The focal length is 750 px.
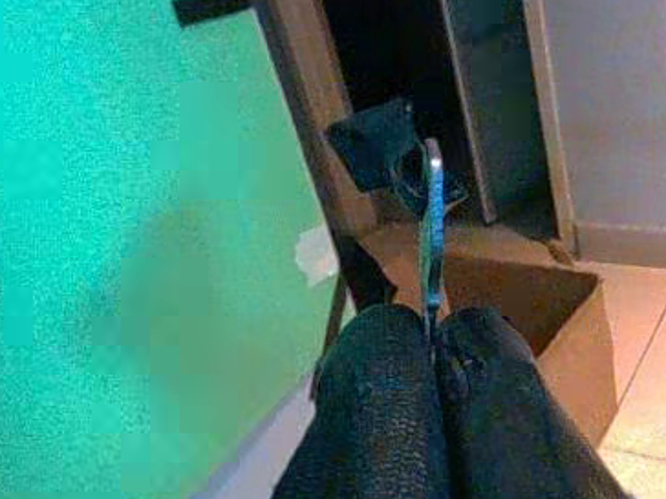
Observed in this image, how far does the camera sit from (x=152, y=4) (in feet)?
1.493

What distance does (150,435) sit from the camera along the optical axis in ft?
1.524

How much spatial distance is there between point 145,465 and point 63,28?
261 mm

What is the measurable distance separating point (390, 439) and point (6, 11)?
1.272 feet

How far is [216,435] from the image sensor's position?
508mm

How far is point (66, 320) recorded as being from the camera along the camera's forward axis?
1.370 feet

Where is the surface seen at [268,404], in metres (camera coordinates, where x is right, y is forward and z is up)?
(-0.047, 0.547, -0.116)

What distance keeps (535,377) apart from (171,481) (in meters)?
0.446

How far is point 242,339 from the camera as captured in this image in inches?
20.56

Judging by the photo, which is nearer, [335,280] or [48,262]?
[48,262]

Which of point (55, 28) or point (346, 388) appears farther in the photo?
point (55, 28)

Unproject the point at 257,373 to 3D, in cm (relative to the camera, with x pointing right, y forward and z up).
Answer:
(-5.4, 53.6, -9.0)

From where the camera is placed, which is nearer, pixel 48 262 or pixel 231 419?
pixel 48 262

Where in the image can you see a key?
(434, 223)

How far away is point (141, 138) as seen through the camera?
0.453 m

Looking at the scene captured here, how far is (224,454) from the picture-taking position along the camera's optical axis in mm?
515

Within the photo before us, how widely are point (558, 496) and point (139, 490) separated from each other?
443mm

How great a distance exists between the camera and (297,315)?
56.6 cm
